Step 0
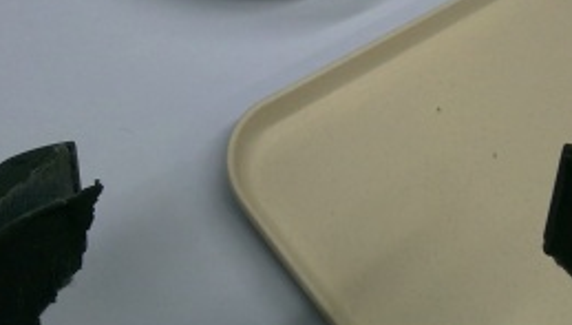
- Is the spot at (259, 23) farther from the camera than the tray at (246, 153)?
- Yep.
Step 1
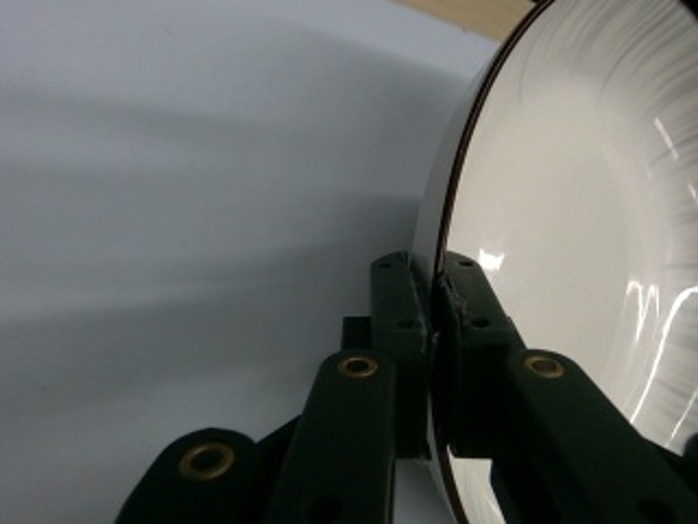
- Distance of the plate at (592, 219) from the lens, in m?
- About 0.190 m.
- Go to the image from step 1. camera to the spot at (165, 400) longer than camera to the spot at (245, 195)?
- Nope.
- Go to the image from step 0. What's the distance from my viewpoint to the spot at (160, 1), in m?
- About 0.252 m.
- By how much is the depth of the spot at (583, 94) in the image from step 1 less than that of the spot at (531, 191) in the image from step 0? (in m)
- 0.028 m.
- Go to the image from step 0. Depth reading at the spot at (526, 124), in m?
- About 0.222 m.
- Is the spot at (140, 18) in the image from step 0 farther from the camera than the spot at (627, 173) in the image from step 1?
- Yep.
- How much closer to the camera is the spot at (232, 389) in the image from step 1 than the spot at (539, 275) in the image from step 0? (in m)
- 0.030 m.
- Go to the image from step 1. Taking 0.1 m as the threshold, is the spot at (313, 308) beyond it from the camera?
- Yep.
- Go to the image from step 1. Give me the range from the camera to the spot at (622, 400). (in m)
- About 0.194 m.
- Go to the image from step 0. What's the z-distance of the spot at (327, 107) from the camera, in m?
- About 0.217 m.
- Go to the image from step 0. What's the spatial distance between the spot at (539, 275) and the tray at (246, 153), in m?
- About 0.121 m.
